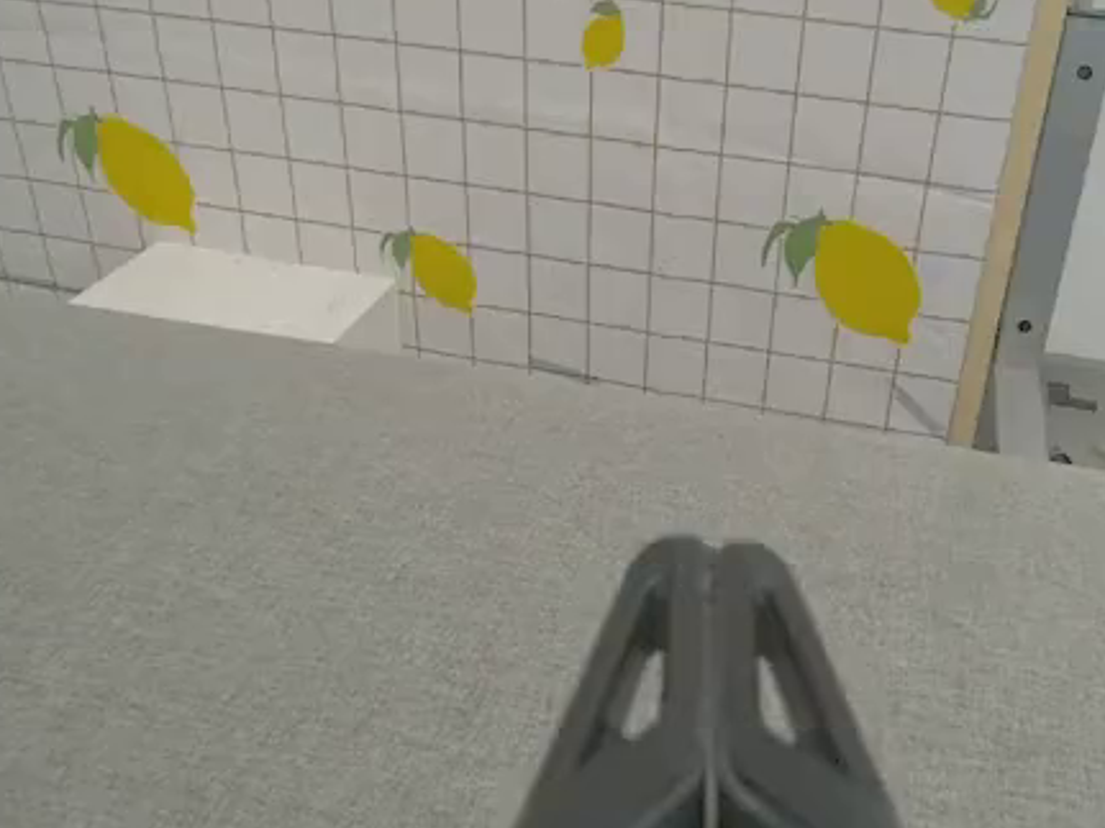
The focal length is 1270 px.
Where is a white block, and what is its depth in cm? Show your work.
Pixel: (201, 285)
Opposite edges: (113, 272), (397, 316)
Size in the image = √((397 − 113)² + (316 − 272)²) = 287 px
Real size ≈ 23.2 cm
Depth = focal length × real size / size in the image = 1270 × 23.2 / 287 = 102.7 cm
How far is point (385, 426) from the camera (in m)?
0.425
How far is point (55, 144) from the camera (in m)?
1.013
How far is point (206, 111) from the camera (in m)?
0.963
